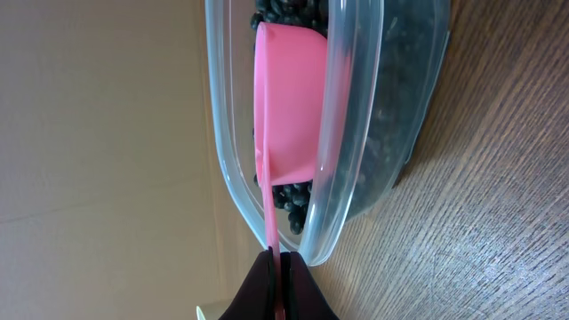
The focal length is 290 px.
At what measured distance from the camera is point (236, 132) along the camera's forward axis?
19.7 centimetres

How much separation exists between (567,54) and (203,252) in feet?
2.263

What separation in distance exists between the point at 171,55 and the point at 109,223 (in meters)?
0.320

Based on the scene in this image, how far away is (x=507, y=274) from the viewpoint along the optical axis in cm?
12.5

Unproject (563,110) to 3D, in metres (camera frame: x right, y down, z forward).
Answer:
(0.096, -0.017, 0.097)

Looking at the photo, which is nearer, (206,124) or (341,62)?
(341,62)

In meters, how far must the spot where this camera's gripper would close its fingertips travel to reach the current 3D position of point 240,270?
0.482

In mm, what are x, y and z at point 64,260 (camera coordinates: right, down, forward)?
(-386, 179, 507)

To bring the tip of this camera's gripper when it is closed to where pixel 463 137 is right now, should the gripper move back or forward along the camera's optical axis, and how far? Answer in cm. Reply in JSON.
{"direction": "forward", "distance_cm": 3.4}

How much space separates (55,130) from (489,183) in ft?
1.632

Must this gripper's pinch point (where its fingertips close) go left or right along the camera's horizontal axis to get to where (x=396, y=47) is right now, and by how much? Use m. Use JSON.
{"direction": "right", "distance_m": 0.042}

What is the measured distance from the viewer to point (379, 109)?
0.374 ft

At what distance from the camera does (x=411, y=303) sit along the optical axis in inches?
7.05

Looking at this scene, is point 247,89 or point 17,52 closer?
point 247,89

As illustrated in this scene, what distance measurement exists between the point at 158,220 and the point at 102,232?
96 millimetres

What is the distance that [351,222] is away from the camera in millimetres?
214

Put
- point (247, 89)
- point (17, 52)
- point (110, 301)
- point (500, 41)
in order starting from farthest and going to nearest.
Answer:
point (110, 301)
point (17, 52)
point (247, 89)
point (500, 41)

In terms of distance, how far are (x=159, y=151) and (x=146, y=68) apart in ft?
0.470

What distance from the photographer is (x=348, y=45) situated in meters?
0.079

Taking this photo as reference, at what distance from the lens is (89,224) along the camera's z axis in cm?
49.8

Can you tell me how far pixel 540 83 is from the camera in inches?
3.96

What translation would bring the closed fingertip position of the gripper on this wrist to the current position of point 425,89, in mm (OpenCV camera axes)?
(63, -65, 30)

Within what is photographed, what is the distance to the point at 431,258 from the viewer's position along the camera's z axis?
15.8cm

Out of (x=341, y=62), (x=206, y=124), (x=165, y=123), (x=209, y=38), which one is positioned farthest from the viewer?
(x=206, y=124)

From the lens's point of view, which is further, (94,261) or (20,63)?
(94,261)

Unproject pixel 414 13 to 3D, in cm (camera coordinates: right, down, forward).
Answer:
(4.9, -5.3, 10.4)

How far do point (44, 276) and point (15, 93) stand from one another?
33.4cm
